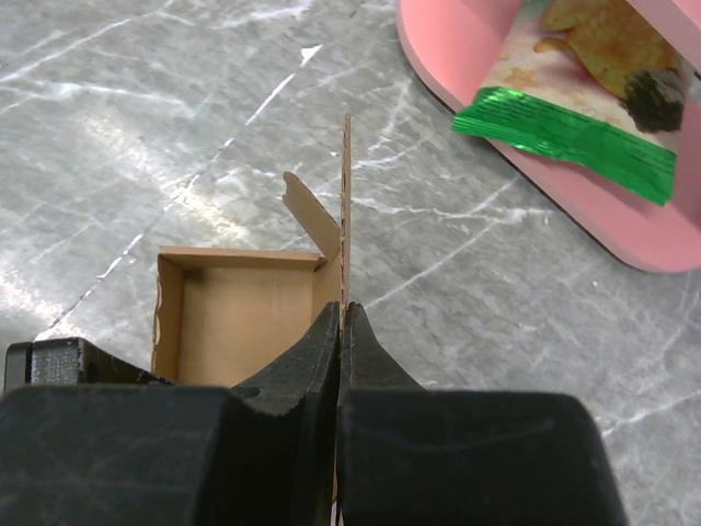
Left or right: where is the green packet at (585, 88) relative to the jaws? Right.
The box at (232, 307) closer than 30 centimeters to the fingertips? Yes.
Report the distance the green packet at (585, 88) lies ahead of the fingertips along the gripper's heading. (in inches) Approx. 8.5 inches.
